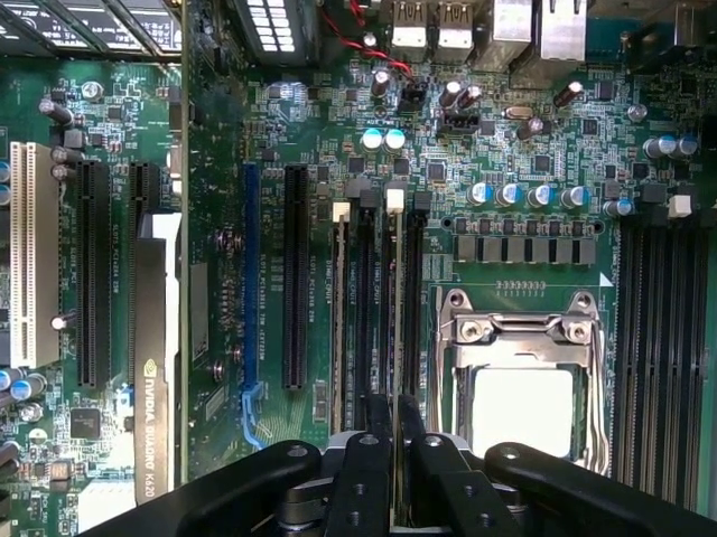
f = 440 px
1. I want to know how far the green motherboard at column 539, row 134 is from the camera. (in cm) Reply in plain English.
The depth is 18.7 centimeters.
2. Please tell me the depth of the bare processor socket at column 522, row 368 as seen from the camera. (in cm) Reply in plain English.
Roughly 18.3 centimeters.
3. Depth to the surface at column 341, row 383, please. (in cm) Reply in plain English.
Depth: 18.3 centimeters.
4. Which is further off, the surface at column 240, row 330 or the surface at column 471, row 496? Reply in plain English.
the surface at column 240, row 330
